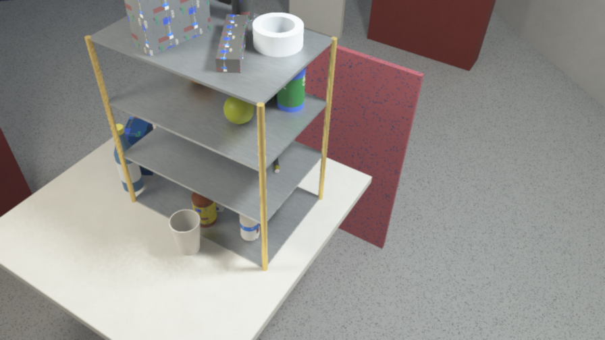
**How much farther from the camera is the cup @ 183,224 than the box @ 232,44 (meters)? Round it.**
0.3

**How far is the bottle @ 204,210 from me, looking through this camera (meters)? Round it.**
1.4

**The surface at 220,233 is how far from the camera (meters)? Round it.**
1.4

